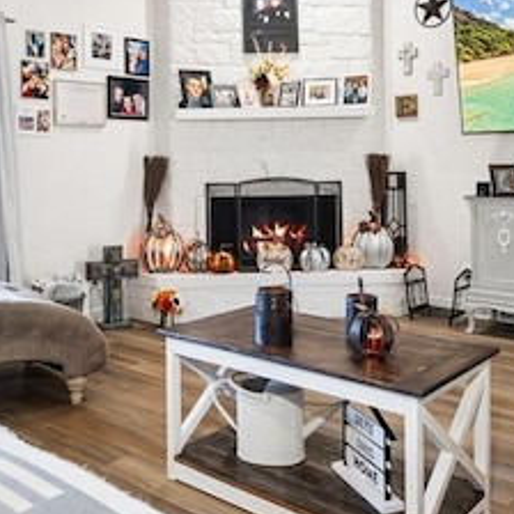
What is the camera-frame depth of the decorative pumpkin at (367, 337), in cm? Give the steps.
Opposite edges: (346, 334), (395, 334)
Physical size across the line of sight: about 15.0 cm
Apparent size = 395 - 346 = 49 px
Focal length: about 680 px
Distance from the camera = focal length * physical size / apparent size = 680 * 15.0 / 49 = 208.2 cm
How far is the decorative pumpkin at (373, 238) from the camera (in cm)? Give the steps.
Opposite edges: (371, 214), (371, 268)
Physical size across the line of sight: about 38.9 cm
Apparent size = 268 - 214 = 54 px
Distance from the camera = focal length * physical size / apparent size = 680 * 38.9 / 54 = 489.9 cm
